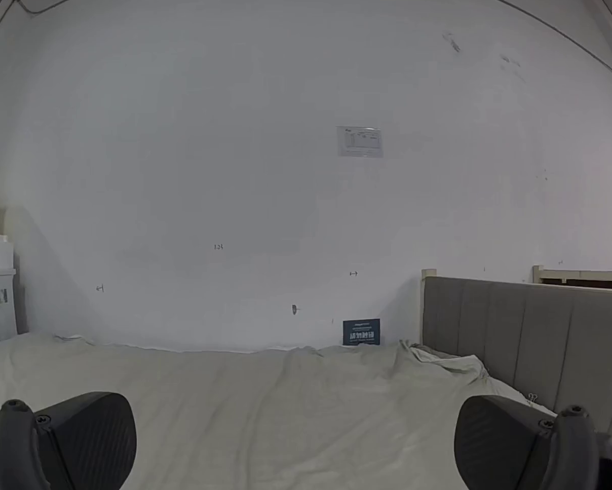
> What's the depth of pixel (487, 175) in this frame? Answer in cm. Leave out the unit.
139.8
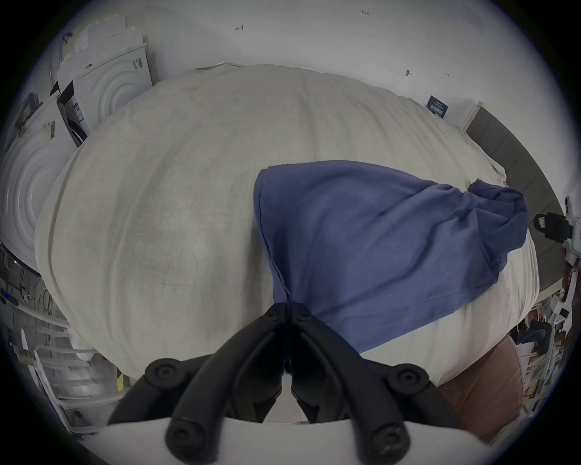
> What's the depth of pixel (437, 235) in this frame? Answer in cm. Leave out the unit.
16.8
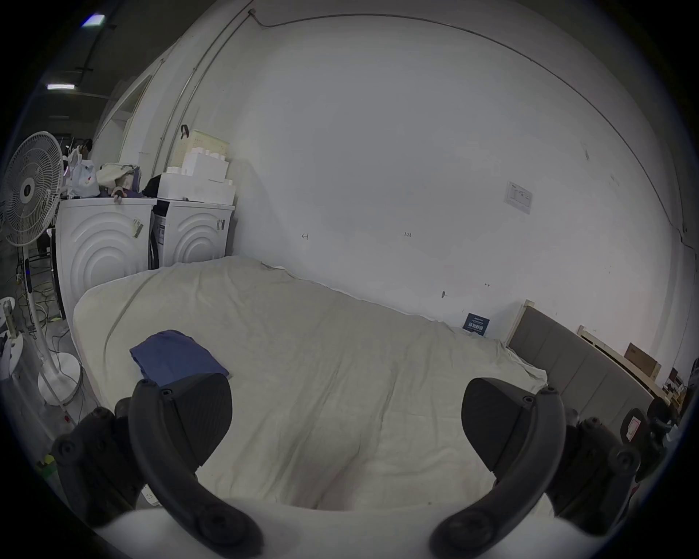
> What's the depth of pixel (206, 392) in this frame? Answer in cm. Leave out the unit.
6.3
